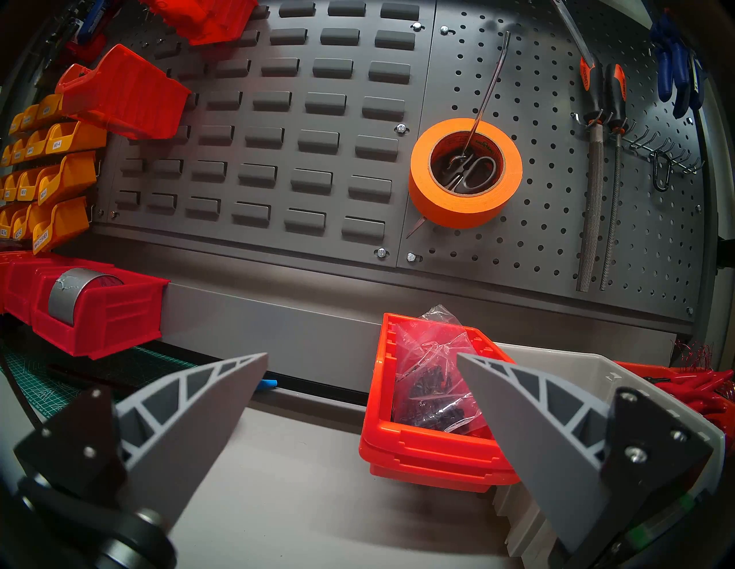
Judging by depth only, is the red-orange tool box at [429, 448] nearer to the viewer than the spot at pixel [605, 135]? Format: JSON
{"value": true}
